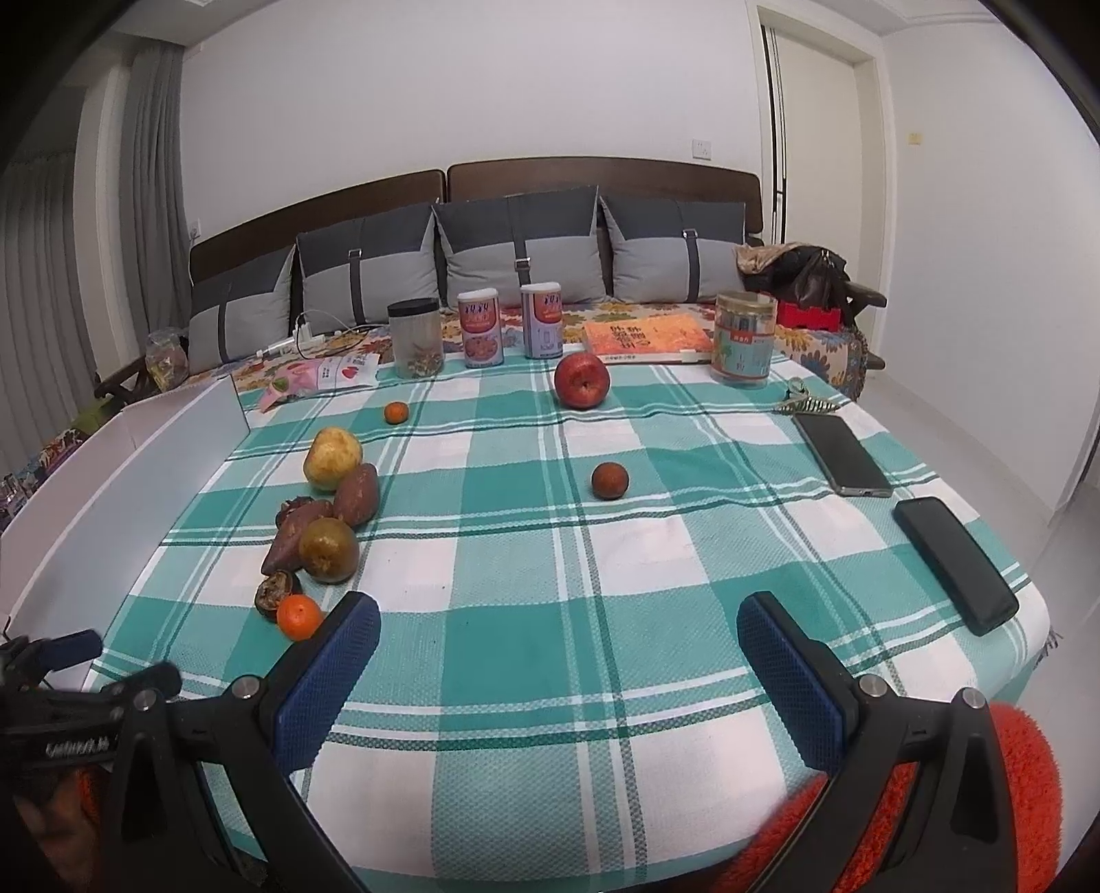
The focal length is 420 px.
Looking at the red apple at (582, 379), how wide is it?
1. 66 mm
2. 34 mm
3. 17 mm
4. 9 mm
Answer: 1.
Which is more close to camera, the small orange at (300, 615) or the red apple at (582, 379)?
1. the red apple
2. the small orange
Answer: 2.
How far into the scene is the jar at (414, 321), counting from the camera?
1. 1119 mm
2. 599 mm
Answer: 2.
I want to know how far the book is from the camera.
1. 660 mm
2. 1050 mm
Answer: 1.
